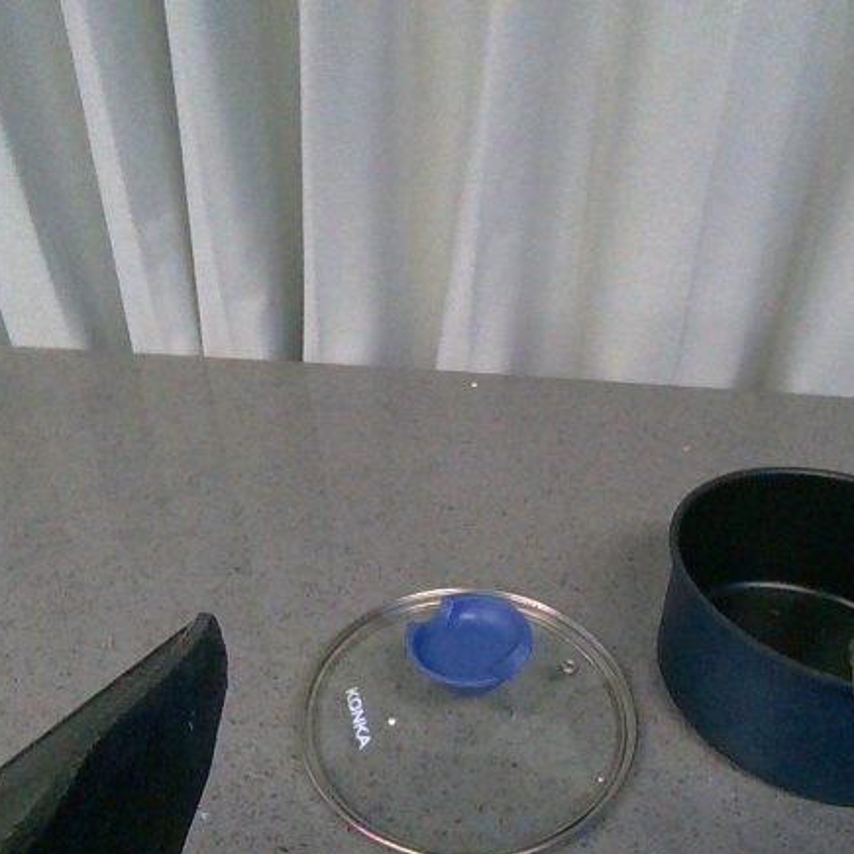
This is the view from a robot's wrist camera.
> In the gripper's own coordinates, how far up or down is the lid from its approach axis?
Jog 231 millimetres down.
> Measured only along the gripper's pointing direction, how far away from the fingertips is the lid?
It's 197 millimetres.
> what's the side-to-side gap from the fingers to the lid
5 millimetres to the left to line up with the lid.
